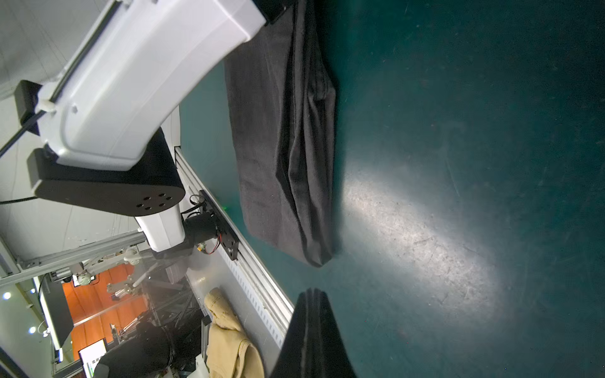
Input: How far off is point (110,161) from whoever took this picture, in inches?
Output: That's 5.9 in.
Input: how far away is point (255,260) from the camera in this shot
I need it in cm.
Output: Point (255,260) sits about 43.5 cm away.
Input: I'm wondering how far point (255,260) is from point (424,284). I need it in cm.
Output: It's about 32.2 cm.
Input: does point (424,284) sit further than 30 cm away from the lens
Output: No.
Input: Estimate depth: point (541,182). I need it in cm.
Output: Roughly 13.6 cm.
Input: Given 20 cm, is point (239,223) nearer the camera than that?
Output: No.
